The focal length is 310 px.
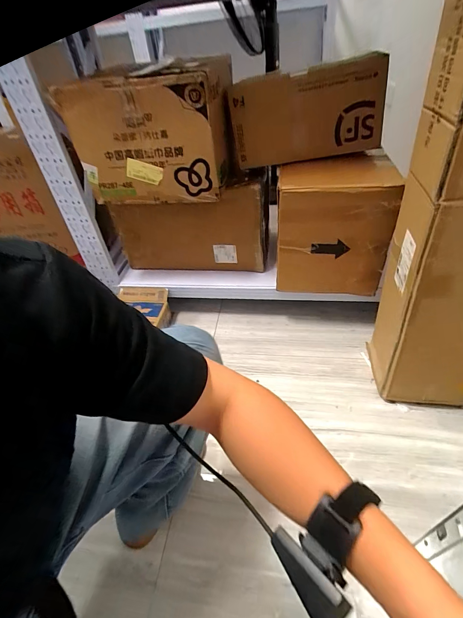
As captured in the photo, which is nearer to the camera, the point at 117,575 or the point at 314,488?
the point at 314,488

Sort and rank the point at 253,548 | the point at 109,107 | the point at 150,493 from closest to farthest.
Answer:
the point at 150,493 < the point at 253,548 < the point at 109,107

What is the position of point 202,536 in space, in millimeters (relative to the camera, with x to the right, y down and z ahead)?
(-61, 481, 652)

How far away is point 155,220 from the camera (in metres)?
1.072

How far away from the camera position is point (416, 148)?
612 millimetres

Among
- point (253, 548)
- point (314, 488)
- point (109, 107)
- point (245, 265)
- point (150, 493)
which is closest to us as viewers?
point (314, 488)

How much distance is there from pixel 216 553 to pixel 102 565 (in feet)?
0.770

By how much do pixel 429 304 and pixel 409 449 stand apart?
0.367 meters

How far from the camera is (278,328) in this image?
107.3cm

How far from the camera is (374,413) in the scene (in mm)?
820

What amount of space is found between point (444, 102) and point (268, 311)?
772 millimetres

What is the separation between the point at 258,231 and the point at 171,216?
302 mm

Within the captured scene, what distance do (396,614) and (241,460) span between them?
0.149 m

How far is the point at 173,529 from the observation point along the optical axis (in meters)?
0.662

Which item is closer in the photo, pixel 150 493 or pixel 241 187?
pixel 150 493

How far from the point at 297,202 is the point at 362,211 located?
0.530ft

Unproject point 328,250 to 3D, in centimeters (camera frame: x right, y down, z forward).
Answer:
(27.4, -16.5, 87.1)

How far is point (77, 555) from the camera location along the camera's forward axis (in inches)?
25.31

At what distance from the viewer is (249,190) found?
0.915 meters

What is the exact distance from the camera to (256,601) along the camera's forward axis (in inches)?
22.24

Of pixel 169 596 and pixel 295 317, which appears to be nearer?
pixel 169 596

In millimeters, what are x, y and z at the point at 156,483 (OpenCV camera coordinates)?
(-137, 318, 564)

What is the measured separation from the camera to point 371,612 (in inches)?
21.25
